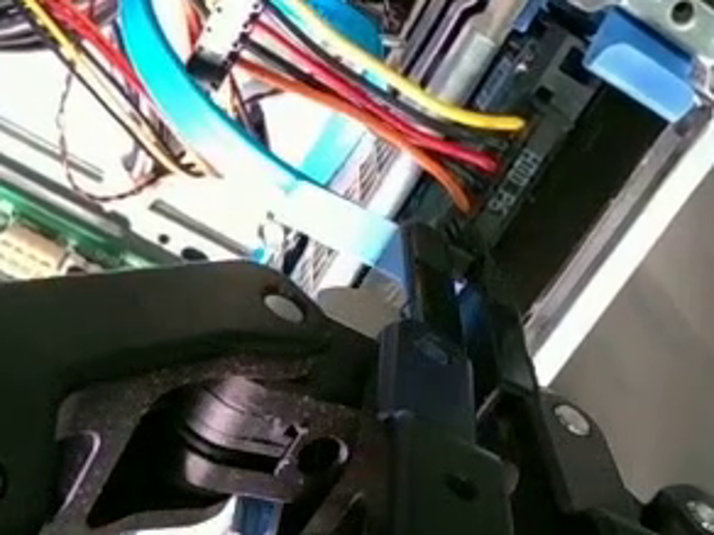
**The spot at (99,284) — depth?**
The camera is 0.100 meters from the spot at (99,284).

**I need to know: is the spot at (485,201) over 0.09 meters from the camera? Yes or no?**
yes

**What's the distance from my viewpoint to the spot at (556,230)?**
I'd say 0.161 meters.

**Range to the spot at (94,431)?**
0.090 meters, roughly.

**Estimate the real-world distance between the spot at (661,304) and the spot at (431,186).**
Close to 0.131 meters.

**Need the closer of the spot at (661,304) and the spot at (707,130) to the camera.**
That would be the spot at (707,130).

